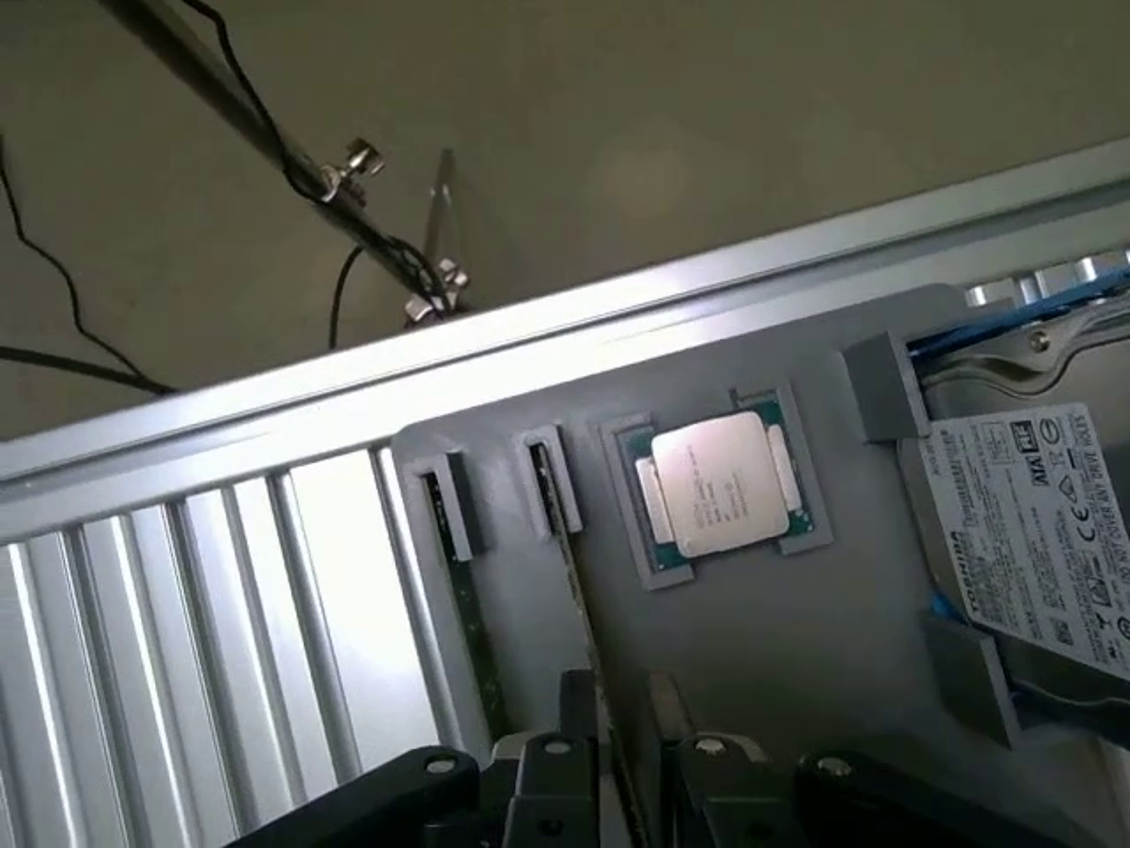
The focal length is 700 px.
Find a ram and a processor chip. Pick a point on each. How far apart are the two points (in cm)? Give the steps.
Ram: pixel (574, 583), depth ≈ 21.9 cm
Processor chip: pixel (719, 484), depth ≈ 22.6 cm
Gap across the image ≈ 5.6 cm
Depth gap = 22.6 - 21.9 = 0.7 cm
Straight-line distance = √(gap across the image² + depth gap²) = √(5.6² + 0.7²) = 5.6 cm
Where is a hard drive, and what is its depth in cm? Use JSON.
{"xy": [1044, 532], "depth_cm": 16.4}
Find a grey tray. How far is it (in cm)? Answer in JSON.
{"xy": [793, 654], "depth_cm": 23.5}
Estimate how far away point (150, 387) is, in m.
1.116
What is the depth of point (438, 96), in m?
1.166
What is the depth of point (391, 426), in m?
0.256
